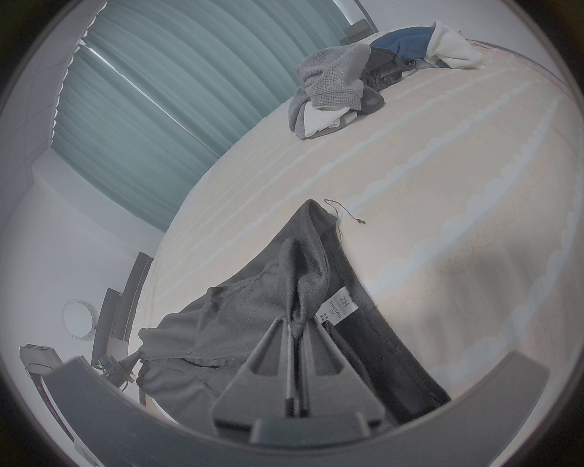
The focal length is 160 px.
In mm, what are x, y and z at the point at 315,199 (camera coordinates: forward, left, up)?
(181, -28, 40)

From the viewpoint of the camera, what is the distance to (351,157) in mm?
181

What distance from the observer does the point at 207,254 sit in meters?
0.295

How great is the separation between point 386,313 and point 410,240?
0.054 m

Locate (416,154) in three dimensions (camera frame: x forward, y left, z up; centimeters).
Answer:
(12.4, -12.7, 8.0)

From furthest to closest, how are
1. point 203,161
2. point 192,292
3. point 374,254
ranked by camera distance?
point 203,161 > point 192,292 > point 374,254

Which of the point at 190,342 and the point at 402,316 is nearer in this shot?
the point at 402,316

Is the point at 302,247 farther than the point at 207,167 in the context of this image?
No

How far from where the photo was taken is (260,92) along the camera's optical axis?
103.1cm

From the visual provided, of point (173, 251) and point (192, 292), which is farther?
point (173, 251)

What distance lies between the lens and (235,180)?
43.8cm

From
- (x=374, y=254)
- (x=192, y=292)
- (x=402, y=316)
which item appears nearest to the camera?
(x=402, y=316)

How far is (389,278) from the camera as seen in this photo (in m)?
0.098

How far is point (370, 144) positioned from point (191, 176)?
6.182 ft

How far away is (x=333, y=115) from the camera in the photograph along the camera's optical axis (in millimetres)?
216

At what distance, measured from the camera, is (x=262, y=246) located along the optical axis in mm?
197

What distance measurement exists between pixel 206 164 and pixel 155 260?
1.110 meters

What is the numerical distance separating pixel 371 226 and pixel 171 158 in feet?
6.407

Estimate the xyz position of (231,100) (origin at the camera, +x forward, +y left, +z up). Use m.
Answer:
(1.041, 0.513, 1.136)

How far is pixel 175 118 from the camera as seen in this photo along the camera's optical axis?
3.408 feet

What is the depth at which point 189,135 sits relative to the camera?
1196 mm

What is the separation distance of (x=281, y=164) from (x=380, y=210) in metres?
0.226

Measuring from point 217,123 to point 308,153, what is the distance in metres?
1.442
